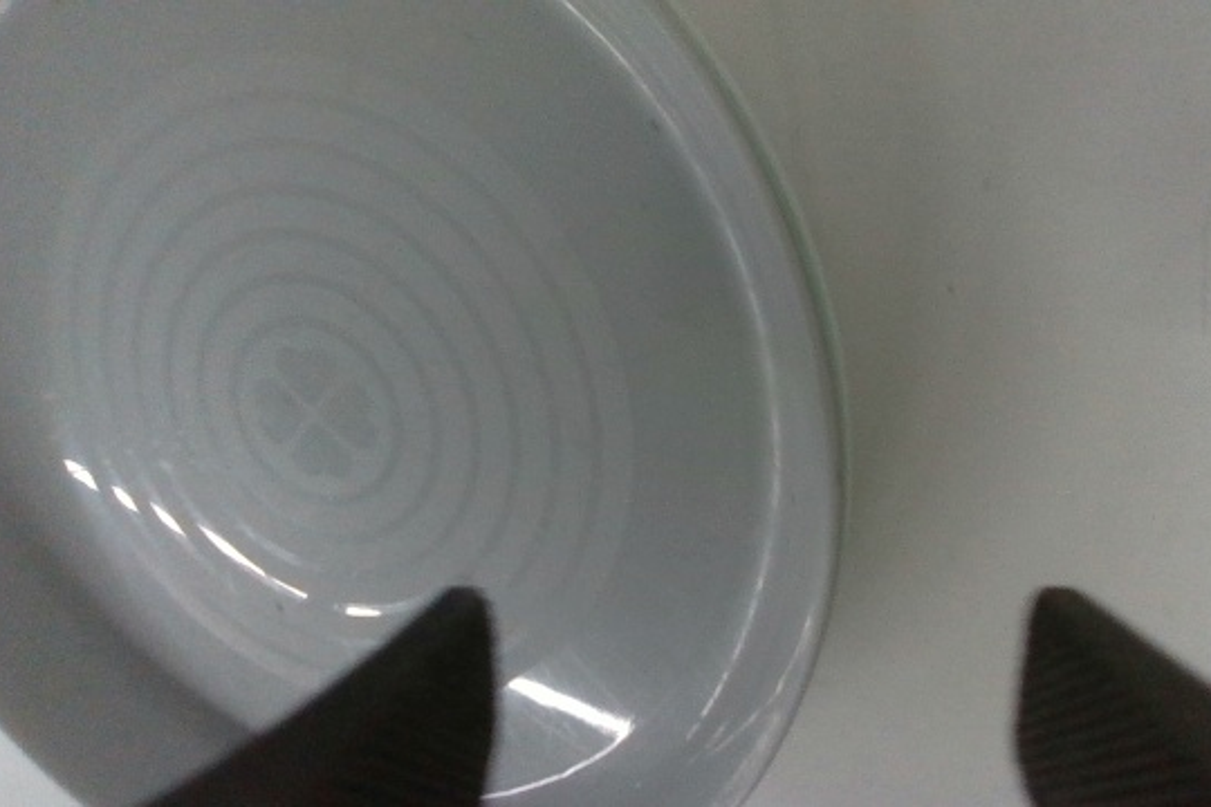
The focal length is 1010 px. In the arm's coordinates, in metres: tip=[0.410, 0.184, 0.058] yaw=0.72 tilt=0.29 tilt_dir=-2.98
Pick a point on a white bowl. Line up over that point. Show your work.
White bowl: at (407, 357)
Where the gripper would land: (796, 566)
Error right in the image ≈ -0.068 m
Error up in the image ≈ 0.030 m
Image right, in the arm's axes = (cos(yaw), sin(yaw)) = (cos(0.72), sin(0.72)) = (0.752, 0.659)
Image up, in the arm's axes = (-sin(yaw), cos(yaw)) = (-0.659, 0.752)
Move = error right × image right + error up × image up = -0.068 × (0.752, 0.659) + 0.030 × (-0.659, 0.752) = (-0.071, -0.022) m
New position = tip + move = (0.410, 0.184) + (-0.071, -0.022) = (0.339, 0.162) m
Distance to move = √((-0.071)² + (-0.022)²) = 0.074 m
Lined up to begin with (within 0.02 m)? 0.074 ≥ 0.02, so no
